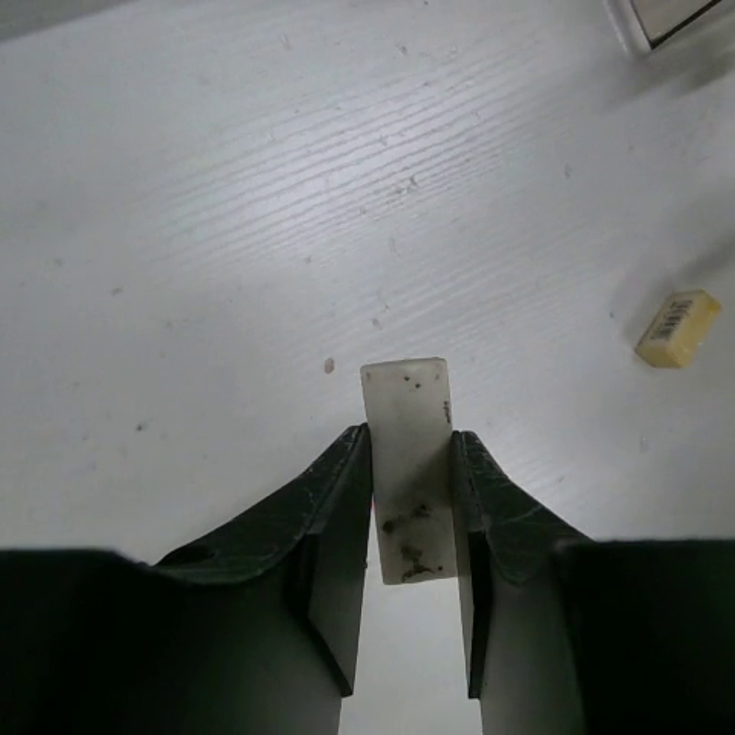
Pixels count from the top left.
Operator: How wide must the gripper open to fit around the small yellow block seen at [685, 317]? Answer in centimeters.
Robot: ~2.2 centimeters
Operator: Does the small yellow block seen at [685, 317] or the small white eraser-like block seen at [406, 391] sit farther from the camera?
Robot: the small yellow block
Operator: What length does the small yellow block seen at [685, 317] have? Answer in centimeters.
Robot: ~3.6 centimeters
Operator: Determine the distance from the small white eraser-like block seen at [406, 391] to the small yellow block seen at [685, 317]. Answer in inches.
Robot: ~6.0 inches
